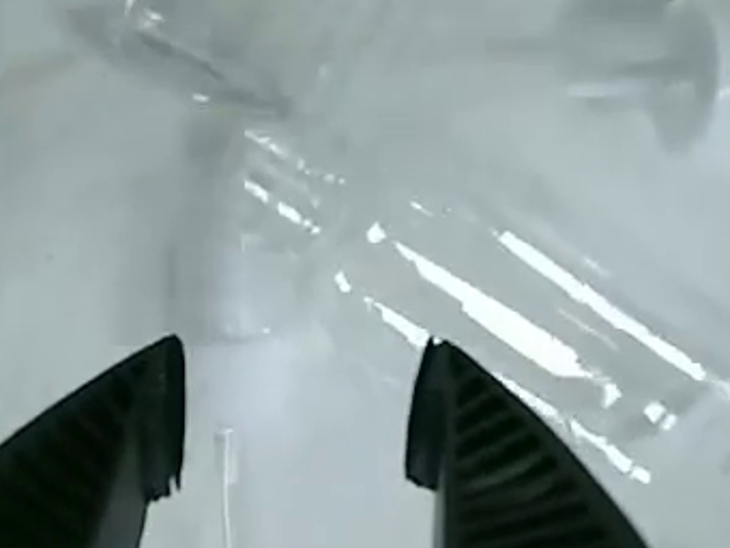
Need depth of point (x=7, y=123) from the camera. Measure in inches.
=> 6.7
How far is point (x=119, y=117) from where the picture was taken? Measure in inches.
=> 6.7
Estimate, in the real 3D scene, the distance from the slanted bottle at pixel (x=567, y=375) to point (x=119, y=117). Measure in inches.
=> 3.9
Compute the norm of the vector from point (x=494, y=218) to point (x=7, y=123). Measure in inches.
=> 3.6
